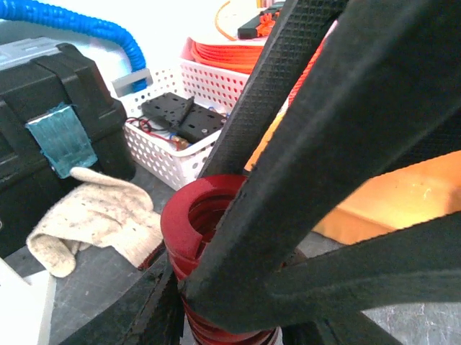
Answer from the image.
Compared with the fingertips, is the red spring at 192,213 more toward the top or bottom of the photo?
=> top
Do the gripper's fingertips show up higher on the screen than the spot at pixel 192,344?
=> yes
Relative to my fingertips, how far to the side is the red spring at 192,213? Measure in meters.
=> 0.013 m to the left
